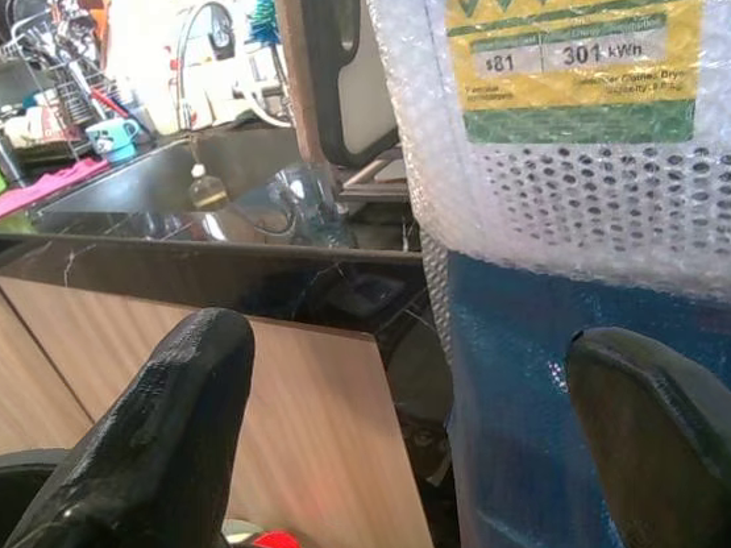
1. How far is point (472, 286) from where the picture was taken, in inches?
11.7in or so.
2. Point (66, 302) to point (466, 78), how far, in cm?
Somewhere around 94.7cm.
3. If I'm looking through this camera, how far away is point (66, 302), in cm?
The depth is 95.1cm.
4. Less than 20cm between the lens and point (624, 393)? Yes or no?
Yes
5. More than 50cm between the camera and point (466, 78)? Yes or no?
No
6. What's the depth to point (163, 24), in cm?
Somewhere near 124.3cm.
